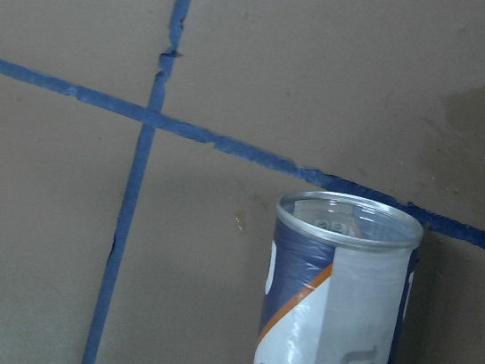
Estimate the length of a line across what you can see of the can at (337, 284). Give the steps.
Real span ≈ 6.9 cm
Edges: (268, 273), (407, 295)
Span in pixels = √((407 − 268)² + (295 − 273)²) = 141 px
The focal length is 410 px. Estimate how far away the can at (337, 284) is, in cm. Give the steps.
Depth = focal length × real span ÷ span in pixels = 410 × 6.9 ÷ 141 = 20.1 cm
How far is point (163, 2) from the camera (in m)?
0.263
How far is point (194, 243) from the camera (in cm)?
27.7
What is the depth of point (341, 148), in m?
0.250
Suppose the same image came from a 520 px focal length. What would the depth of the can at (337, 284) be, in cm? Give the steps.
Depth = focal length × real span ÷ span in pixels = 520 × 6.9 ÷ 141 = 25.4 cm
